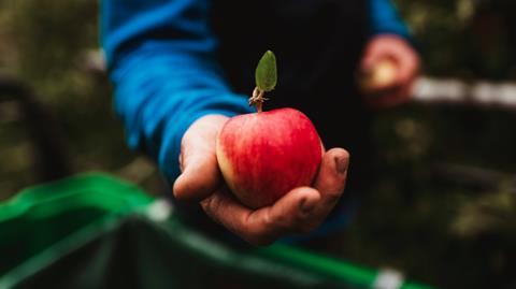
Relative to the camera, the red apple at (268, 155) sits at a depth of 65.9 centimetres.
The red apple at (268, 155) is approximately 7.2 centimetres in width.
